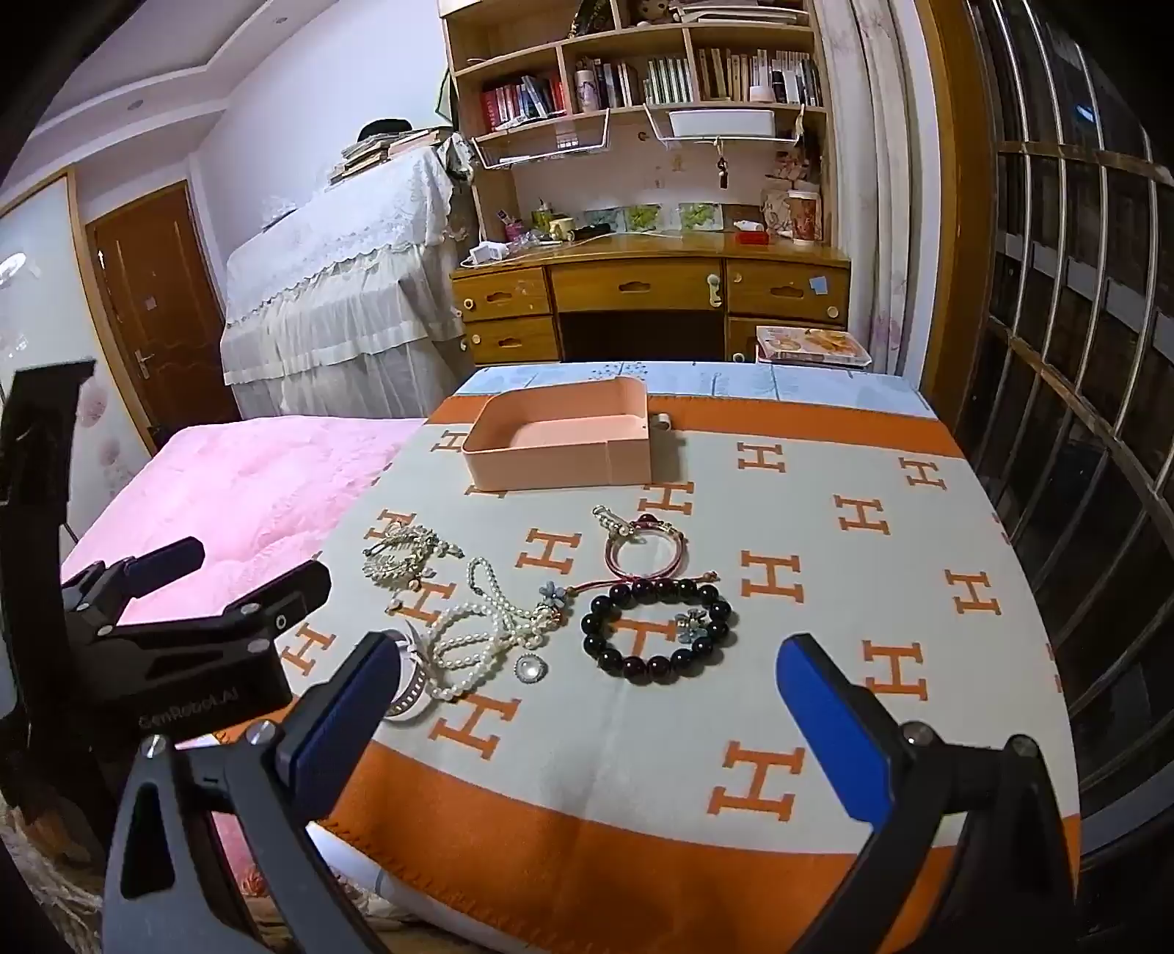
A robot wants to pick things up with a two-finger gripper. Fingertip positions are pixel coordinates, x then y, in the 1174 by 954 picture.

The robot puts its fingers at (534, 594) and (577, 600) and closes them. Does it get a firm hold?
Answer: Yes

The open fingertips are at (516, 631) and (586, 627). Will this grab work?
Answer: No

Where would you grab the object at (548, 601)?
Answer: [[547, 639], [560, 574]]

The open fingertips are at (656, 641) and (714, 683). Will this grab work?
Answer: Yes

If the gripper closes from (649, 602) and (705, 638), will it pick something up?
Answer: No

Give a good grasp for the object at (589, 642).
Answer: [[646, 616], [724, 676]]

